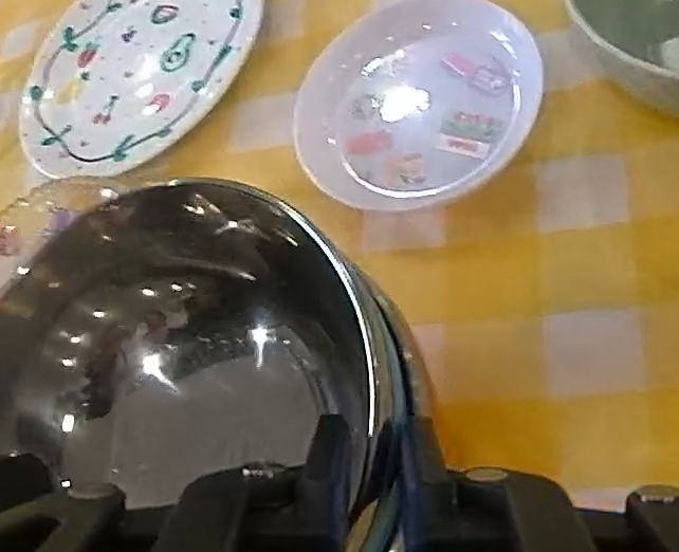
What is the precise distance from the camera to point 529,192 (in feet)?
0.872

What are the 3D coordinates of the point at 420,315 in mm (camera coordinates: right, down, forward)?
(27, 13, 265)

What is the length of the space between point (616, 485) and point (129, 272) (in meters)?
0.149

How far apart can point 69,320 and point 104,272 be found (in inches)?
0.63

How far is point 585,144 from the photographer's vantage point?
264mm

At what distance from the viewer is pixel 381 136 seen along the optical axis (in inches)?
11.68

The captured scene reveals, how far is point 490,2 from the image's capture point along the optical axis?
30.6 centimetres

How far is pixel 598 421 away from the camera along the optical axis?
8.94 inches

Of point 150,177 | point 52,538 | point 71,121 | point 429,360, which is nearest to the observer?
point 52,538

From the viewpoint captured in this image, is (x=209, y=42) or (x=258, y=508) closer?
(x=258, y=508)

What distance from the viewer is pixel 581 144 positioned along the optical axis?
26.5 centimetres

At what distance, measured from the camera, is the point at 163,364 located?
7.68 inches

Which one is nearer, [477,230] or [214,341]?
[214,341]

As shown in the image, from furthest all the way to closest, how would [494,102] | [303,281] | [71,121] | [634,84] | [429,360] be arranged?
[71,121], [494,102], [429,360], [634,84], [303,281]

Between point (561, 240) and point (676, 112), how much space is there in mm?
57

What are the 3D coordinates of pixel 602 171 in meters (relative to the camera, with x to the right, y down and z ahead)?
(0.089, -0.035, 0.257)

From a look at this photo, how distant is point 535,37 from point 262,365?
7.07 inches

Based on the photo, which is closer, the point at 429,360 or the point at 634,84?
the point at 634,84

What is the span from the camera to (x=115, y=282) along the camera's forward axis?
7.62 inches

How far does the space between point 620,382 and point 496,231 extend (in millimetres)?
68

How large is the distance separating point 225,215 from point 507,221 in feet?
0.392

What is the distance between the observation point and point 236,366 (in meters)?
0.188

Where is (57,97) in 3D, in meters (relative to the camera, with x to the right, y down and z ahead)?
(-0.148, -0.092, 0.390)
